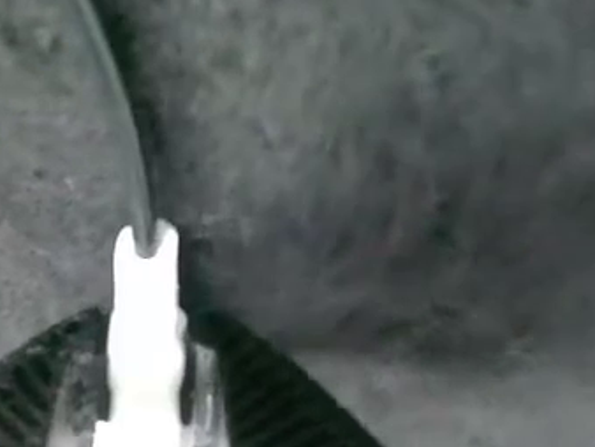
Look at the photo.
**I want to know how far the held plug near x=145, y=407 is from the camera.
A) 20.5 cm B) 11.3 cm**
B

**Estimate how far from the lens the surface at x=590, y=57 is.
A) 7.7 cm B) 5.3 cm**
A

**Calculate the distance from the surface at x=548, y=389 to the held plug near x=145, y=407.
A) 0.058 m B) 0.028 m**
A

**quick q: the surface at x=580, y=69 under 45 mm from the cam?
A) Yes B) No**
B

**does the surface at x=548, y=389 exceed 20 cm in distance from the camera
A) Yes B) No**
B

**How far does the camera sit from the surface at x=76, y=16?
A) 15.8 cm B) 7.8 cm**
B

